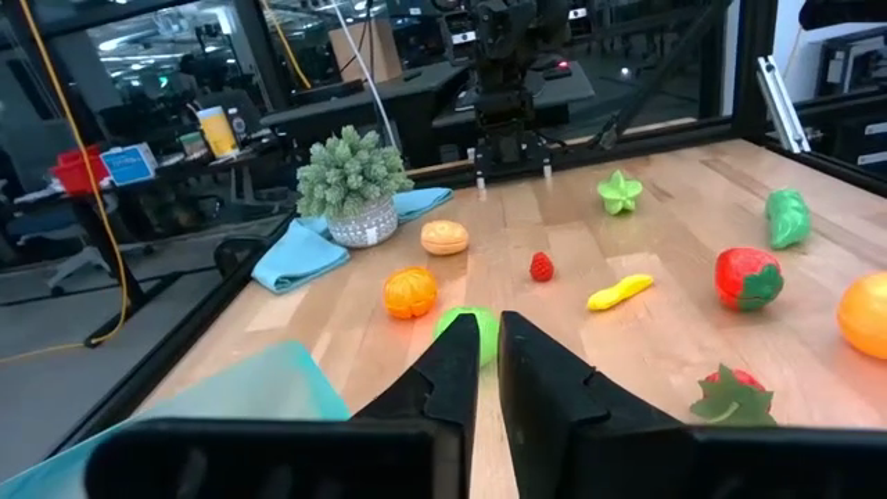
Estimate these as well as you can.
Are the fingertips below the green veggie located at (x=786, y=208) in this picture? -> yes
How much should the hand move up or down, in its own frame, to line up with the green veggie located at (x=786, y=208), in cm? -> down 4.3 centimeters
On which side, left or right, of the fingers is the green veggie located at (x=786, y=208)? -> right
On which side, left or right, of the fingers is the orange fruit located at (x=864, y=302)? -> right
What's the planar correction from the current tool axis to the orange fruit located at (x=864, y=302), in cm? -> right 24.0 centimeters / down 6.3 centimeters
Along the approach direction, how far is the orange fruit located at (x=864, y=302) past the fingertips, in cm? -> approximately 14.5 centimeters
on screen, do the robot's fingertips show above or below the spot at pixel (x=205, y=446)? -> above
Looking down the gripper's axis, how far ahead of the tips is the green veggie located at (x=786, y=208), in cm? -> approximately 29.5 centimeters
